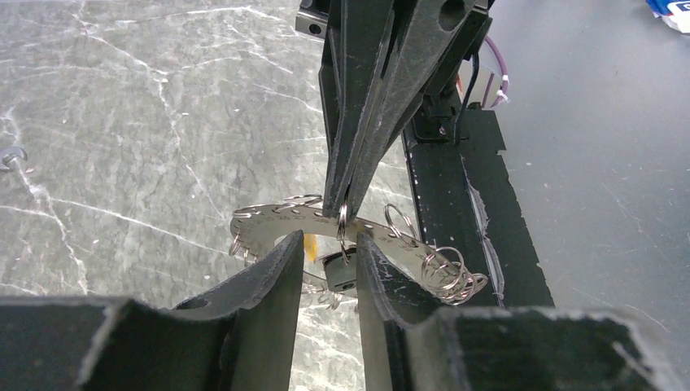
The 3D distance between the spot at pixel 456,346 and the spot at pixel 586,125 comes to 54.0 cm.
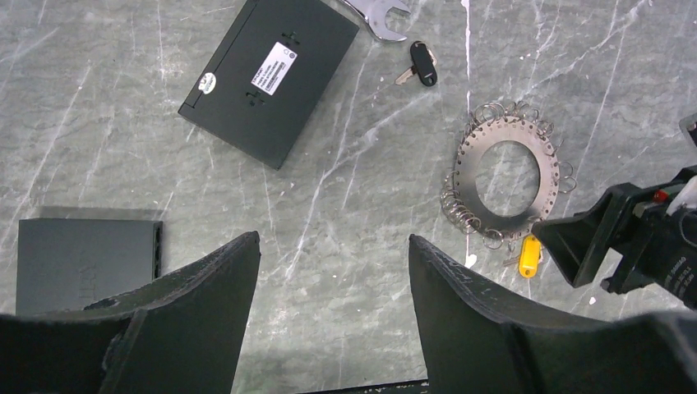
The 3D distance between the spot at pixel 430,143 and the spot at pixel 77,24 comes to 34.8 cm.
